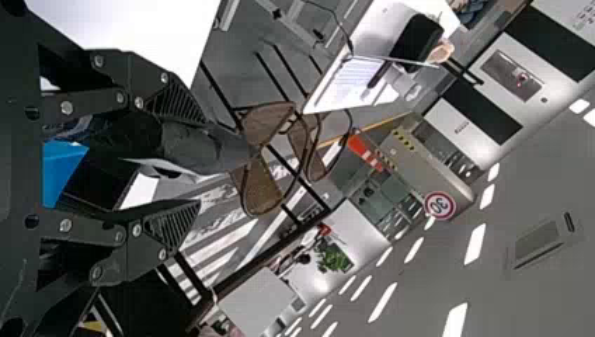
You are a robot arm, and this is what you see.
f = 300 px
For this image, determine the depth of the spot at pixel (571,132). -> about 578.1 cm
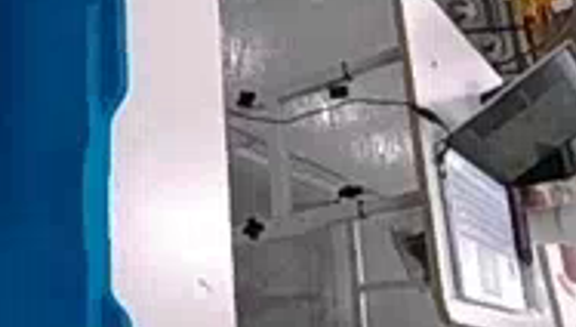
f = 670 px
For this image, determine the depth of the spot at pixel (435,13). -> about 129.0 cm
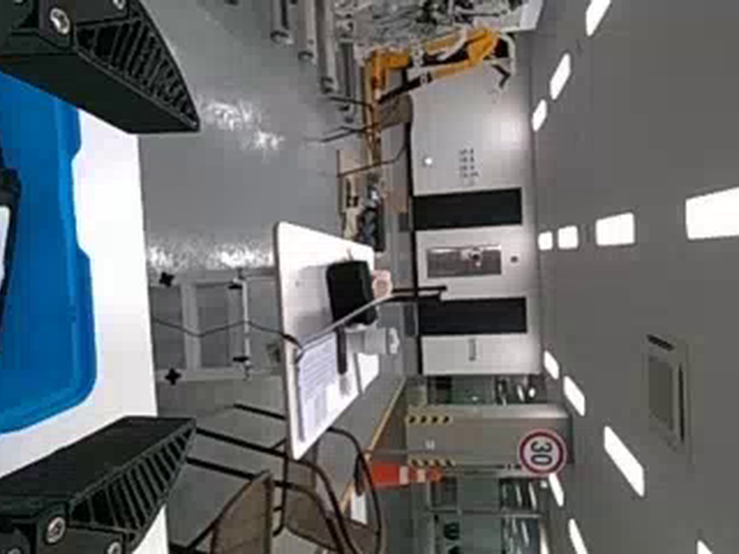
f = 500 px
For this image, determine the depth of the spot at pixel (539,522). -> about 805.8 cm
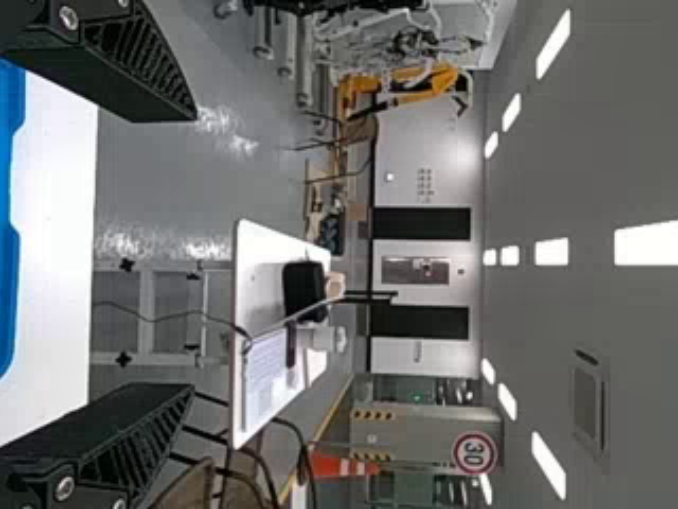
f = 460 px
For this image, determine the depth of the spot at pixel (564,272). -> about 468.7 cm
